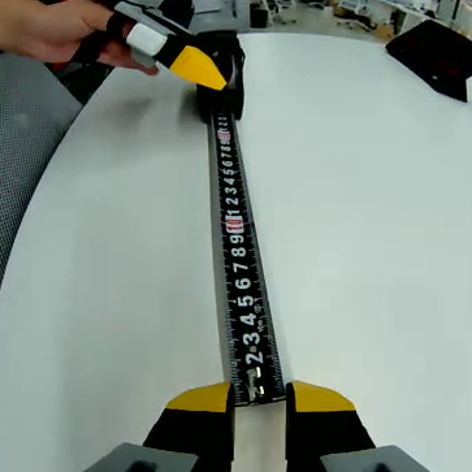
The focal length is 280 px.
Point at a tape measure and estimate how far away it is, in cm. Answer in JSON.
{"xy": [250, 334], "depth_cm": 12.5}
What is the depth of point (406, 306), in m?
0.153
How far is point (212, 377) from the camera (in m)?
0.131
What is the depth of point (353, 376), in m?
0.132
